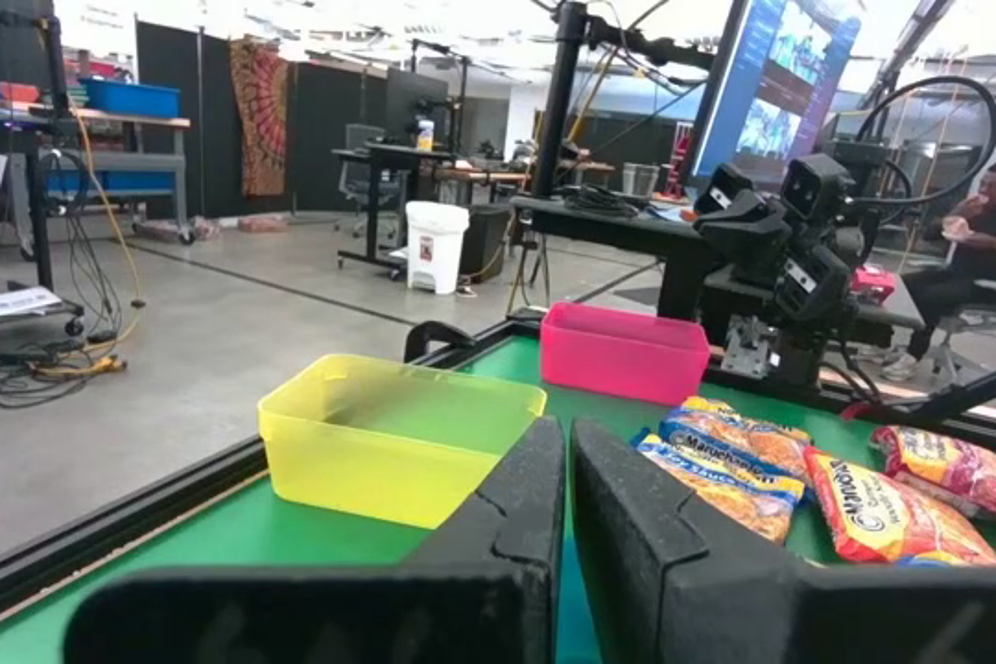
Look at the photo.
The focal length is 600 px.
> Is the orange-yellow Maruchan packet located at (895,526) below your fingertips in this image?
yes
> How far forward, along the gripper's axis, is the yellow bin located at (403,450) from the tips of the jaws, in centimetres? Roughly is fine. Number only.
23
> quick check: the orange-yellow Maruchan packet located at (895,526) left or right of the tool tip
right
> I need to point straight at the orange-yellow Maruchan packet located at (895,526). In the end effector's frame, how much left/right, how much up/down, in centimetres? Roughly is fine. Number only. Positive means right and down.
25, 20
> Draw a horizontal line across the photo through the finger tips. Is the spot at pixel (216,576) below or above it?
below
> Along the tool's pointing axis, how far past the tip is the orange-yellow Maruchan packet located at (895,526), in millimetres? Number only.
241
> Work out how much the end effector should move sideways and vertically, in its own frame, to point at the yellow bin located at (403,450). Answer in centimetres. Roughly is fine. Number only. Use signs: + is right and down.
-8, 14
